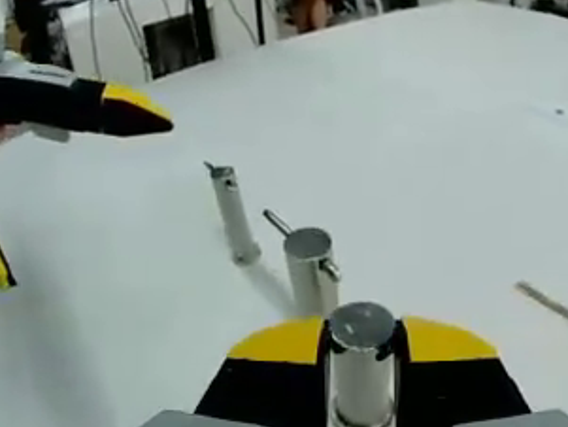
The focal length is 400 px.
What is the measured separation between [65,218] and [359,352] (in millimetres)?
282

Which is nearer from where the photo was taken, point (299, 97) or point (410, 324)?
point (410, 324)

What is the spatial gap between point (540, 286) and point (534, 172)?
121mm

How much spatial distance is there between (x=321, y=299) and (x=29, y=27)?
12.271 feet

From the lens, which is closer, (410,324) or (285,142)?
(410,324)

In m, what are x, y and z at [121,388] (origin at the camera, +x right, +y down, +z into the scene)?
(-0.085, 0.092, 0.181)

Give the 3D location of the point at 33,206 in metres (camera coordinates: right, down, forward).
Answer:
(-0.236, 0.005, 0.322)

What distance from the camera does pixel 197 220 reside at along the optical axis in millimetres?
284

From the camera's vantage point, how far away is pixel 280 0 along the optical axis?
2.283 meters

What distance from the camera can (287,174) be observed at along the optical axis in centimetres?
31.5

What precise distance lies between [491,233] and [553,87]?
299 mm

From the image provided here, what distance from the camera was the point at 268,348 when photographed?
9.6cm

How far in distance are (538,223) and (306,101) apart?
0.281m

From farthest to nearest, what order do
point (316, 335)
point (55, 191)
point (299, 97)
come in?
point (299, 97) > point (55, 191) > point (316, 335)

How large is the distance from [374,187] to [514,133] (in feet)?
0.513

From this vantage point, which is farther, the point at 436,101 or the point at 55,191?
the point at 436,101

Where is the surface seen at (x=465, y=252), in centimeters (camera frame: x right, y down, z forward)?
(10.7, 2.6, 22.3)

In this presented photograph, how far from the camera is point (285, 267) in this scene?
0.238 metres

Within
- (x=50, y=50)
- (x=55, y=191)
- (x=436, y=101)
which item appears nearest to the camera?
(x=55, y=191)

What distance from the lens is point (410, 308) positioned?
199 mm

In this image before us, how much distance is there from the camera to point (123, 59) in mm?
1903

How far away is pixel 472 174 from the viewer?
28.2 centimetres

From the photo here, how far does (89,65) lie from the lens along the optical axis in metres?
1.851
